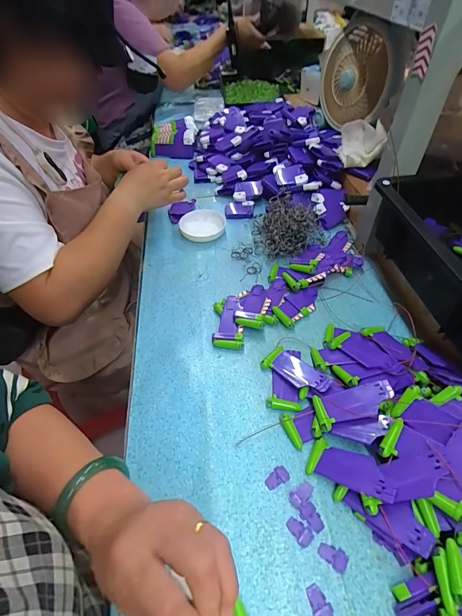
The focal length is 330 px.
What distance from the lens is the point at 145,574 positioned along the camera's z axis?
190 millimetres

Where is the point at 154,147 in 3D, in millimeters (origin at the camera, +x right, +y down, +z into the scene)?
(-212, -447, 918)

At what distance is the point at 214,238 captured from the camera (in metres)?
0.647

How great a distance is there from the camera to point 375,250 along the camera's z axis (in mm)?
570

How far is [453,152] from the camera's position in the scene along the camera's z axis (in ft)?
1.800

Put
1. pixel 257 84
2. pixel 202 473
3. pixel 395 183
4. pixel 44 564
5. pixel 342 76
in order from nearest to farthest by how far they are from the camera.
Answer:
pixel 44 564, pixel 202 473, pixel 395 183, pixel 342 76, pixel 257 84

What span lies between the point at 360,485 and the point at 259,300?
28.0cm

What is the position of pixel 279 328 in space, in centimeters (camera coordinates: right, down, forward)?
(7.3, 3.0, 49.6)

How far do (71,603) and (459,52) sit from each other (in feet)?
2.104

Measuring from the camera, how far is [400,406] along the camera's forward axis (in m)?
0.365

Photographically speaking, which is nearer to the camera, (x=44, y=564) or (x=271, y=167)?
(x=44, y=564)

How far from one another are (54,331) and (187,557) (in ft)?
2.000

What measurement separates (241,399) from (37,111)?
664 mm

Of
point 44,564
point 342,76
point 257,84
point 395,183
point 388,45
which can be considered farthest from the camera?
point 257,84

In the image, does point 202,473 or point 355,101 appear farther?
point 355,101

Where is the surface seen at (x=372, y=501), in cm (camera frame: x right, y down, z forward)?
(13.6, 18.6, 31.8)

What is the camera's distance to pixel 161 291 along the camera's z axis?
56.0cm

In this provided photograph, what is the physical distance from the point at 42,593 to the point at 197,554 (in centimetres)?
10.1

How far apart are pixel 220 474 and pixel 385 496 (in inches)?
6.59

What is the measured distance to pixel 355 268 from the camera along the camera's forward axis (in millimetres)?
565

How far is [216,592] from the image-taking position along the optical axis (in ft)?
0.654

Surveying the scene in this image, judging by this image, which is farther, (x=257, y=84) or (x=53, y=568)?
(x=257, y=84)

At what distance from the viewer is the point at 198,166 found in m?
0.824
